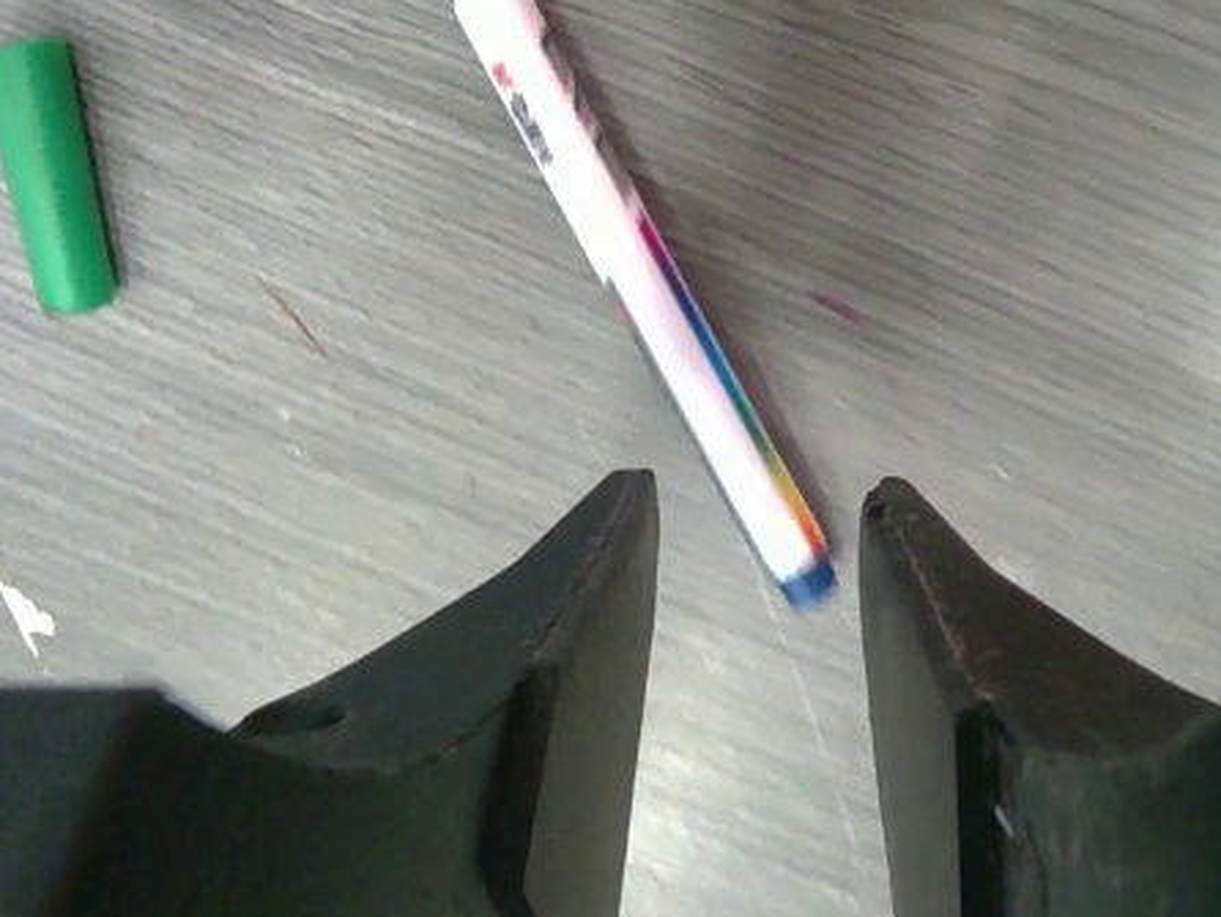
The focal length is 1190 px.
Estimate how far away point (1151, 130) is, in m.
0.153
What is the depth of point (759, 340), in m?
0.175
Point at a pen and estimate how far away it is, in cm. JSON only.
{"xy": [535, 83], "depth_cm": 16.1}
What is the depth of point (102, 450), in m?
0.204
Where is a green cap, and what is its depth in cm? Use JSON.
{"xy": [26, 72], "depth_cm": 16.7}
